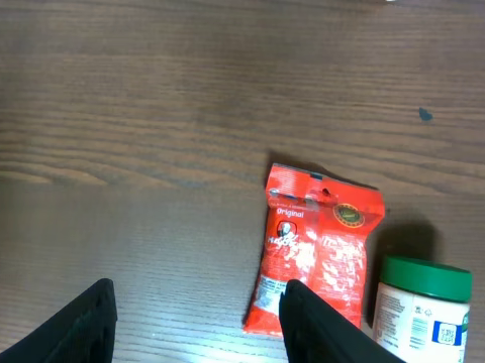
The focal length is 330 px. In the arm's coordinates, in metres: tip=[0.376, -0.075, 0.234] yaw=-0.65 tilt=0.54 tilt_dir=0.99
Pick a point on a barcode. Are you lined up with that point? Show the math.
Barcode: at (420, 324)
Going straight down, the gripper lands at: (202, 235)
Gap right in the image ~ 0.177 m
Gap up in the image ~ -0.064 m
Image right, in the arm's axes = (cos(yaw), sin(yaw)) = (cos(-0.65), sin(-0.65)) = (0.796, -0.605)
Image up, in the arm's axes = (-sin(yaw), cos(yaw)) = (0.605, 0.796)
Move = gap right * image right + gap up * image up = 0.177 * (0.796, -0.605) + (-0.064) * (0.605, 0.796) = (0.102, -0.158) m
Goal = tip + move = (0.376, -0.075) + (0.102, -0.158) = (0.478, -0.233) m
Distance to move = sqrt(0.102**2 + (-0.158)**2) = 0.188 m
Lined up (within 0.02 m)? 0.188 >= 0.02, so no
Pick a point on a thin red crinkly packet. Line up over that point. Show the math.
Thin red crinkly packet: at (326, 211)
Going straight down, the gripper lands at: (202, 235)
Gap right in the image ~ 0.115 m
Gap up in the image ~ 0.026 m
Image right, in the arm's axes = (cos(yaw), sin(yaw)) = (cos(-0.65), sin(-0.65)) = (0.796, -0.605)
Image up, in the arm's axes = (-sin(yaw), cos(yaw)) = (0.605, 0.796)
Move = gap right * image right + gap up * image up = 0.115 * (0.796, -0.605) + 0.026 * (0.605, 0.796) = (0.107, -0.049) m
Goal = tip + move = (0.376, -0.075) + (0.107, -0.049) = (0.483, -0.124) m
Distance to move = sqrt(0.107**2 + (-0.049)**2) = 0.118 m
Lined up to begin with (within 0.02 m)? 0.118 >= 0.02, so no
